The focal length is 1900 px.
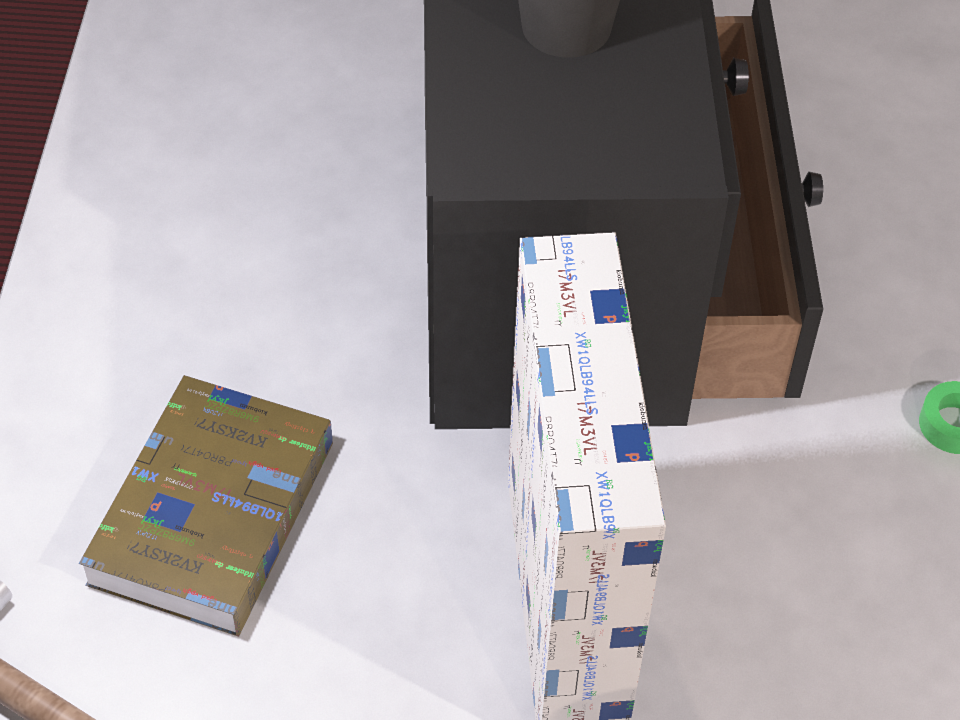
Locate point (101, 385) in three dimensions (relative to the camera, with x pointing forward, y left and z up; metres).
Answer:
(1.439, 0.287, -0.019)

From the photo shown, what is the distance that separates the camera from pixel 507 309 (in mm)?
1305

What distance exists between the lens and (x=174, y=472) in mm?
1356

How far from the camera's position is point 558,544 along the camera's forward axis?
41.50 inches

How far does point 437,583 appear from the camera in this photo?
1341mm

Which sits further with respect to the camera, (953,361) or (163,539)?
(953,361)

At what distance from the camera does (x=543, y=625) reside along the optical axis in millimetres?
1176

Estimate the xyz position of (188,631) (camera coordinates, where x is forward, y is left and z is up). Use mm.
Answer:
(1315, 202, -188)

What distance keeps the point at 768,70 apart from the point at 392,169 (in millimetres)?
320

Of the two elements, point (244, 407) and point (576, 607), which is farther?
point (244, 407)

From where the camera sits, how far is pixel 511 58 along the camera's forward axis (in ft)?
4.237

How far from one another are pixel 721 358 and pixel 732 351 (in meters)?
0.011

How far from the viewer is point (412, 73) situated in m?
1.642

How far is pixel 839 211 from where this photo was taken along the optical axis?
155.5cm

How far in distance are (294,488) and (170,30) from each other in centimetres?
51.7

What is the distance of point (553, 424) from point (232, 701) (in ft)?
1.139

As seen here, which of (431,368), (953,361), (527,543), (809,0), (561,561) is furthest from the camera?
(809,0)
